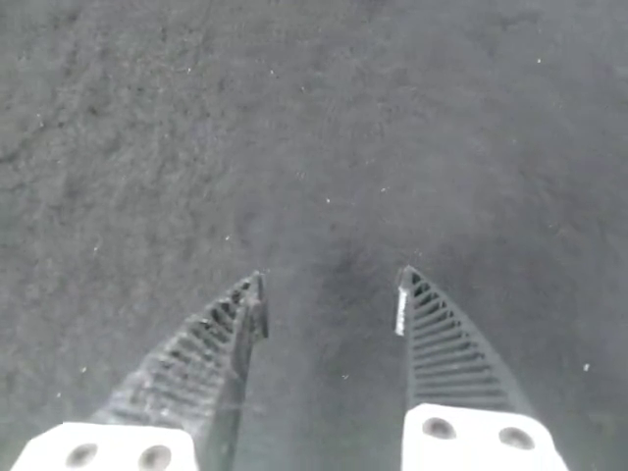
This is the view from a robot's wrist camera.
- Report the depth value at the spot at pixel (488, 422). A rough figure will do. Use a full sentence.
- Measured from the camera, the spot at pixel (488, 422) is 83 mm away.
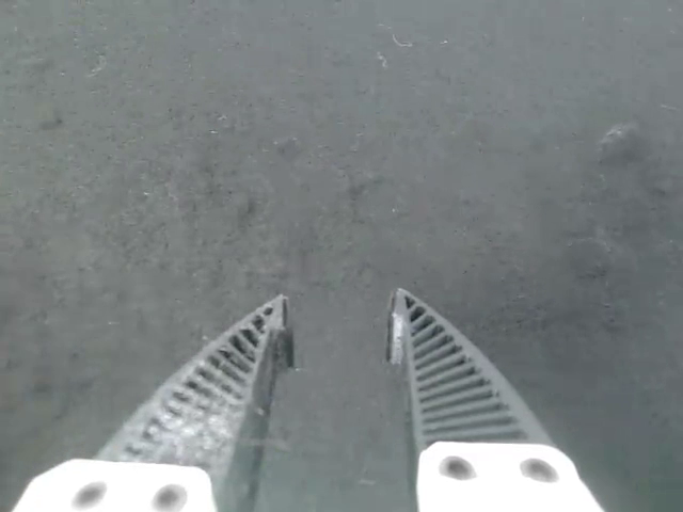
- Report the depth value at the spot at pixel (670, 442). A rough figure will do. Use a full sentence.
- Measured from the camera, the spot at pixel (670, 442) is 173 mm away.
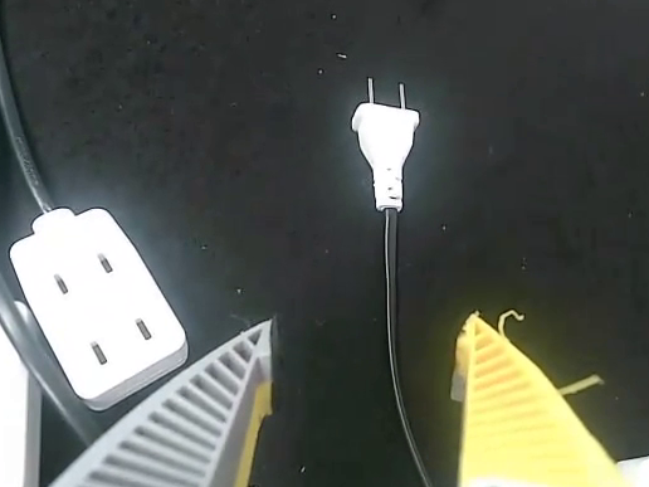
- Report the depth value at the spot at pixel (268, 232). A rough figure will do. Use a full sentence.
- Measured from the camera, the spot at pixel (268, 232) is 198 mm away.
